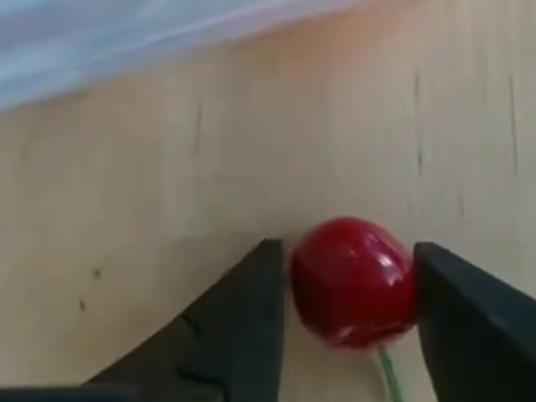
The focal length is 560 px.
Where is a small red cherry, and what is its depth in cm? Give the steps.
Position in the image: (352, 282)
Opposite edges: (353, 218), (353, 349)
Apparent size = 349 - 218 = 131 px
Physical size: about 2.4 cm
Depth = focal length * physical size / apparent size = 560 * 2.4 / 131 = 10.3 cm
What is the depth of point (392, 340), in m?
0.10
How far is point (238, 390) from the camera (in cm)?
6.2
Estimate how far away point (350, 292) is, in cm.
9.8
